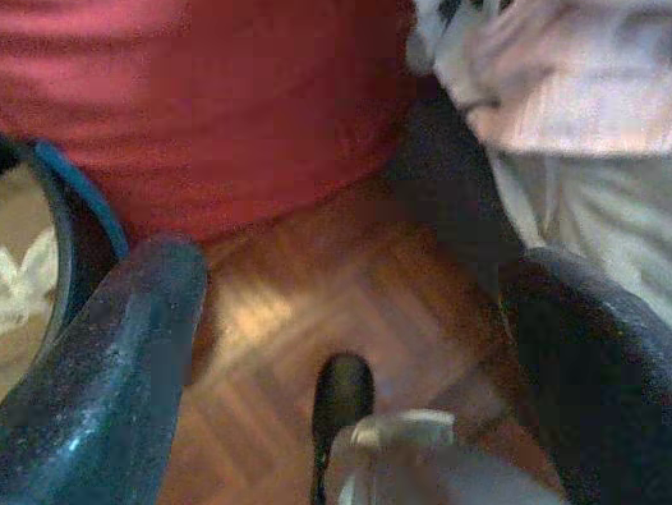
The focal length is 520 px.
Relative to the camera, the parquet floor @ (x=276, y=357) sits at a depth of 63.3cm.
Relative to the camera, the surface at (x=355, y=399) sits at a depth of 59.0cm.
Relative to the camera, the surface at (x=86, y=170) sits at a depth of 40.1cm.
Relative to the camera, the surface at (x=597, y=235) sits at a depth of 34.9cm.
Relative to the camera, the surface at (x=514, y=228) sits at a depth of 43.2cm.
